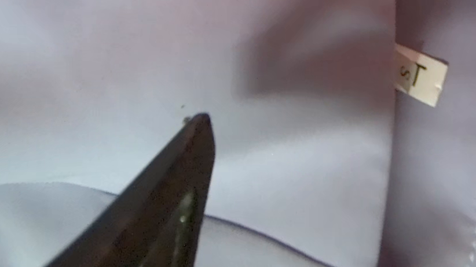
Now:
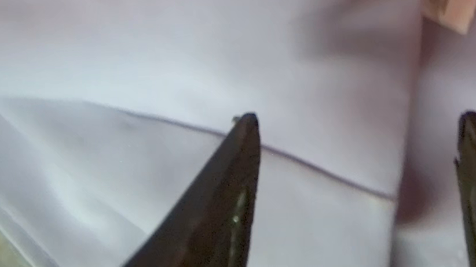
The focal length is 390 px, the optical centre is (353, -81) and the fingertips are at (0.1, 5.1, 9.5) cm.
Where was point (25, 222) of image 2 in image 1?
out of view
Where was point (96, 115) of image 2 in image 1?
[73, 196]
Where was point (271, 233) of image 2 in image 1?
out of view
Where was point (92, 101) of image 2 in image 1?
[71, 183]
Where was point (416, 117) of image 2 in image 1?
[391, 191]
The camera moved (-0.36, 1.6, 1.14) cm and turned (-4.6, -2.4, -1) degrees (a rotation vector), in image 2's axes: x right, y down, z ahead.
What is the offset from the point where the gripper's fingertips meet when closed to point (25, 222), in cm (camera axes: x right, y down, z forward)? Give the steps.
Same point in image 1: out of view, so can't triangulate
Estimated depth ~ 16.0 cm
Right of the camera ~ -13.5 cm
Down from the camera ~ 11.6 cm
Offset = (right, down, depth) - fingertips = (-13.5, 11.6, 16.0) - (0.1, 5.1, 9.5) = (-13.6, 6.5, 6.5) cm
Would the fingertips close on that exact spot? no
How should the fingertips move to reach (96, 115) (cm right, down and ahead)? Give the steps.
Same point in image 1: (73, 196)
Lens distortion: small, but non-square pixels can throw off triangulation
Estimated depth ~ 13.6 cm
Right of the camera ~ -9.0 cm
Down from the camera ~ 6.4 cm
Offset = (right, down, depth) - fingertips = (-9.0, 6.4, 13.6) - (0.1, 5.1, 9.5) = (-9.1, 1.3, 4.1) cm
Would the fingertips close on that exact spot? no
